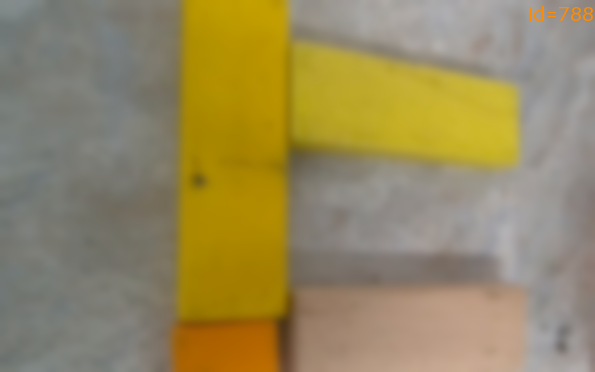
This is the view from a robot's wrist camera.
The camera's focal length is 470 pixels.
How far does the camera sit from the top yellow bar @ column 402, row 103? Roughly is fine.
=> 15 cm.
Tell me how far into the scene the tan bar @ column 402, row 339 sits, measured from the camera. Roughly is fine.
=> 14 cm.
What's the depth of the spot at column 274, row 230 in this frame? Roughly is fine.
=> 14 cm.
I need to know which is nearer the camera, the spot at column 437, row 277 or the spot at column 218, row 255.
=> The spot at column 218, row 255.
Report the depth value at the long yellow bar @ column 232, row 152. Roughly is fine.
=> 14 cm.
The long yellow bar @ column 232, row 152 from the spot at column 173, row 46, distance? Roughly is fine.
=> 4 cm.
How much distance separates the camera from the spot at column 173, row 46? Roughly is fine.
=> 15 cm.
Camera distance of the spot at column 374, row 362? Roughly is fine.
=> 14 cm.
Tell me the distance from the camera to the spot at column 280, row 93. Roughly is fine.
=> 14 cm.
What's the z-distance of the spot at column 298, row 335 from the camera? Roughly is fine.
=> 13 cm.
